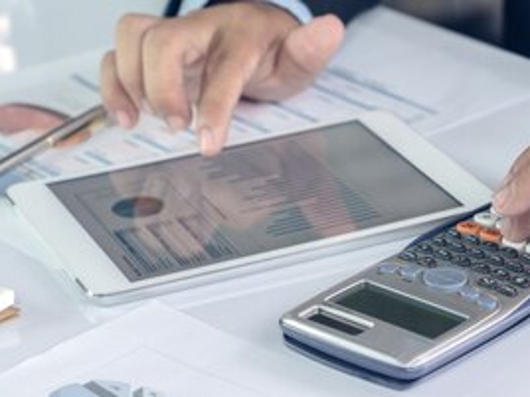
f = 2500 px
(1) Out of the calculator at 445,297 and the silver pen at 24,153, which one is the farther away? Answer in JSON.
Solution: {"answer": "silver pen"}
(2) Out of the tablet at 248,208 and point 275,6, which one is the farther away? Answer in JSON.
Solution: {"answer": "point 275,6"}
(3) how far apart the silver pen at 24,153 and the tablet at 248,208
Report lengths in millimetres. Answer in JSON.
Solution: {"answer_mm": 121}
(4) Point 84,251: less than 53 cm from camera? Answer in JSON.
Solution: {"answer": false}
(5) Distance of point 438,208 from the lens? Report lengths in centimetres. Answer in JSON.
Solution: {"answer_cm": 101.0}
